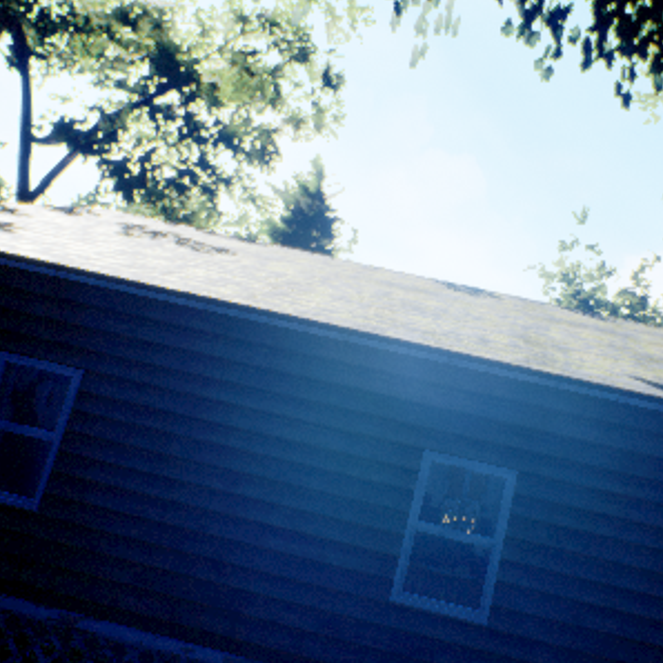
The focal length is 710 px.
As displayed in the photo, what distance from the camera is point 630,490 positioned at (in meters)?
7.20

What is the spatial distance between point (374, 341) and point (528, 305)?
5.90 m

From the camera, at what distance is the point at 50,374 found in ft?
43.6

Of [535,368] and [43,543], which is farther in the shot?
[43,543]

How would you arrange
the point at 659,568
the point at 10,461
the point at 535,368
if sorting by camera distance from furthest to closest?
the point at 10,461
the point at 659,568
the point at 535,368

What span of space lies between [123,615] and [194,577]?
826 mm

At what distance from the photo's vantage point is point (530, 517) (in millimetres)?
7362

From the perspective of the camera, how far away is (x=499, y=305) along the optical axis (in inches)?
434

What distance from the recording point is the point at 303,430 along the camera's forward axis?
26.3 ft

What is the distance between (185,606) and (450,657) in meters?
2.83

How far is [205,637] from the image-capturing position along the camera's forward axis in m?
7.80

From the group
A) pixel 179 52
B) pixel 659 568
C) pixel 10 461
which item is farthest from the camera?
pixel 179 52

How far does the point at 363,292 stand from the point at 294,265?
2007 mm

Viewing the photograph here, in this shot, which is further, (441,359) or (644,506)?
(644,506)

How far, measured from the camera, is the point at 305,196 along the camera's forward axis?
36.0 metres

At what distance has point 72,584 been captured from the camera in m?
8.19

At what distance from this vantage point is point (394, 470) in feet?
25.4

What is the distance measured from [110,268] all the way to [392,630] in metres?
4.74

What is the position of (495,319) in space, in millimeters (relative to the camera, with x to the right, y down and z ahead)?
(2224, -163, 9299)

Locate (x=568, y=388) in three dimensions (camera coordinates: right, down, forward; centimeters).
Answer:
(222, 53, 636)

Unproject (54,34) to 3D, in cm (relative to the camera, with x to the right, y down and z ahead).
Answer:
(-916, -1013, 2593)

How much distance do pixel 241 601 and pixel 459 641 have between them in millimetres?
2326

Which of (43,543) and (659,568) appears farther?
(43,543)
